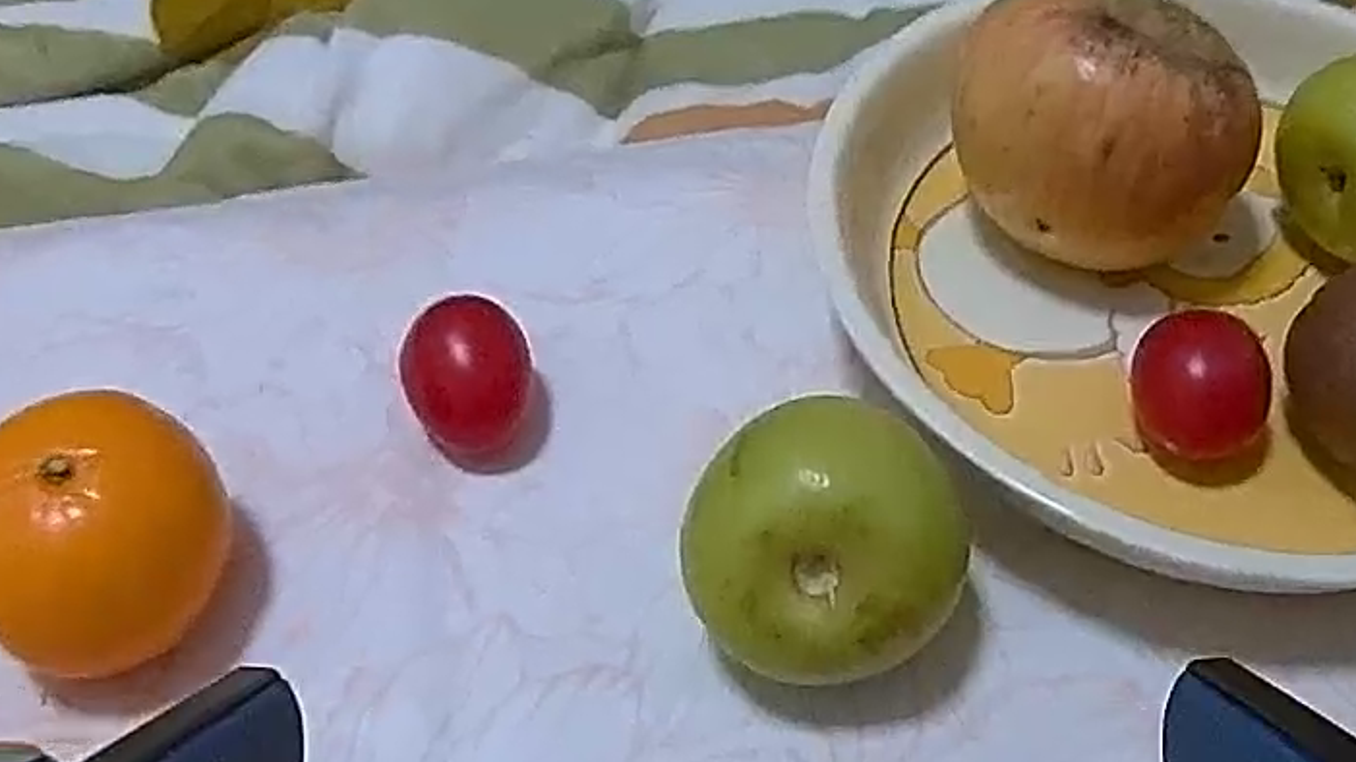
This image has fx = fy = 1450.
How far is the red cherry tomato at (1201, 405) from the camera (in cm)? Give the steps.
True size ≈ 3.2 cm
Edge pixels: (1201, 310), (1201, 461)
Apparent size = 461 − 310 = 151 px
Distance from the camera = focal length × true size ÷ apparent size = 1450 × 3.2 ÷ 151 = 30.7 cm
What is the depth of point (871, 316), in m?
0.301
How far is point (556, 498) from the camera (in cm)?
30.9
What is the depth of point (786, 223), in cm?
36.6
